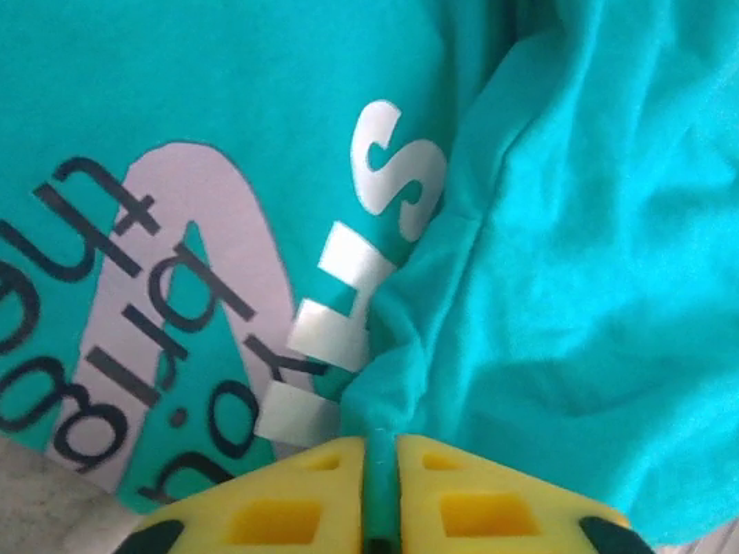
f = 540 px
Operator: Compare the surface at x=98, y=175 with the surface at x=382, y=148: which one is closer to the camera?
A. the surface at x=98, y=175
B. the surface at x=382, y=148
Robot: A. the surface at x=98, y=175
Operator: Identify the one closer to the camera: the surface at x=446, y=343 or the surface at x=665, y=108.
A. the surface at x=665, y=108
B. the surface at x=446, y=343
Robot: B. the surface at x=446, y=343
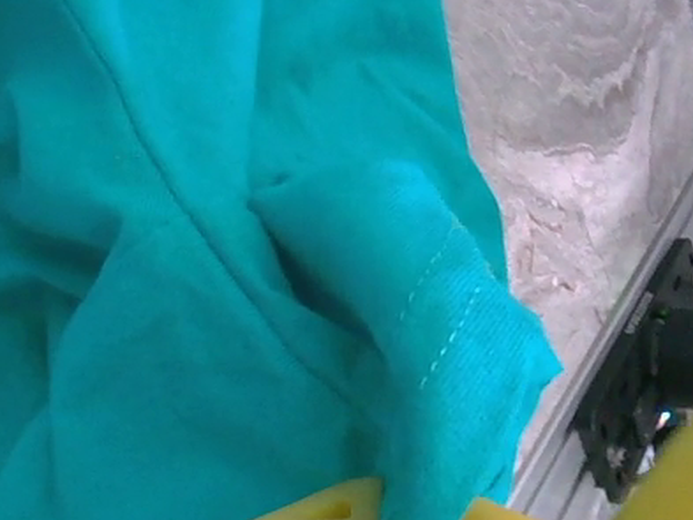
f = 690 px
Operator: Compare the surface at x=291, y=78 with the surface at x=96, y=178: which one is closer to the camera?
A. the surface at x=291, y=78
B. the surface at x=96, y=178
Robot: B. the surface at x=96, y=178
Operator: Identify the one closer to the camera: the surface at x=542, y=7 or the surface at x=171, y=89.
A. the surface at x=171, y=89
B. the surface at x=542, y=7
Robot: A. the surface at x=171, y=89
